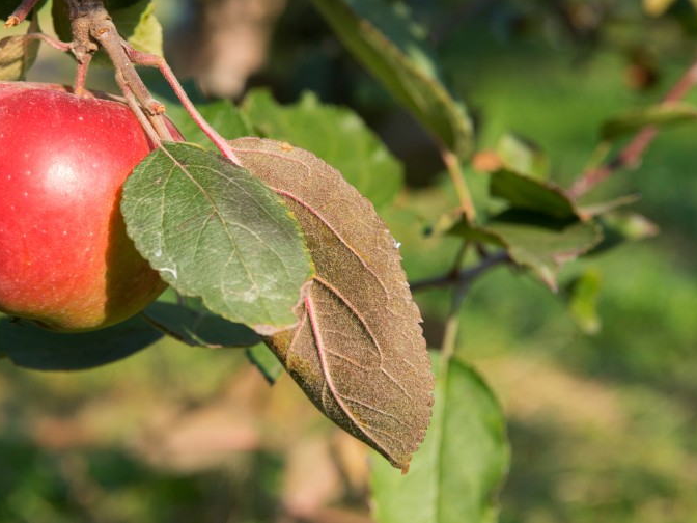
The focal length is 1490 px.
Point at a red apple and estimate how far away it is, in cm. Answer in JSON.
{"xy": [34, 202], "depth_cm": 38.0}
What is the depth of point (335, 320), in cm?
38.3
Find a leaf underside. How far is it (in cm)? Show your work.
Location: (350, 306)
Edge pixels: (287, 144), (402, 468)
Size in the image = sqrt((402 - 287)**2 + (468 - 144)**2) = 344 px
True size ~ 8.8 cm
Distance = focal length * true size / size in the image = 1490 * 8.8 / 344 = 38.1 cm
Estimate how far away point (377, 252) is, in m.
0.379
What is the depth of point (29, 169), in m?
0.379
